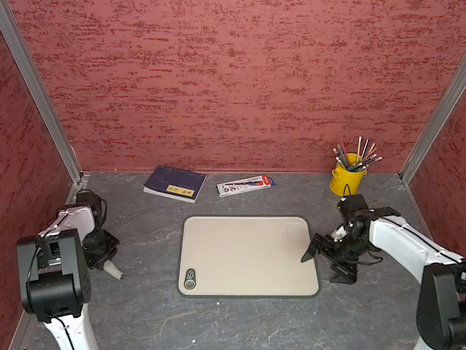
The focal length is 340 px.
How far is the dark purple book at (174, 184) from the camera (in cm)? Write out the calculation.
Physical size ≈ 18.9 cm
Endpoints: (148, 177), (199, 190)
Size in the image = √((199 − 148)² + (190 − 177)²) = 53 px
Distance = focal length × physical size ÷ size in the image = 340 × 18.9 ÷ 53 = 121.2 cm
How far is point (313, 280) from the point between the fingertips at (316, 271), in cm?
6.3
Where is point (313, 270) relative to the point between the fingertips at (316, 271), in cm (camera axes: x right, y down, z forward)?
1.0, 1.1, 7.0
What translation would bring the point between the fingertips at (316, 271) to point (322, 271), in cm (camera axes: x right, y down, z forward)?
3.7, 1.3, 7.4
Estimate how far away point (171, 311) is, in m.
0.915
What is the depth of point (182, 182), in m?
1.202
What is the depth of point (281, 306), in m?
0.927
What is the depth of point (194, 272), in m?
0.975
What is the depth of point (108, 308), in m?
0.924
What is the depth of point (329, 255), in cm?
82.8
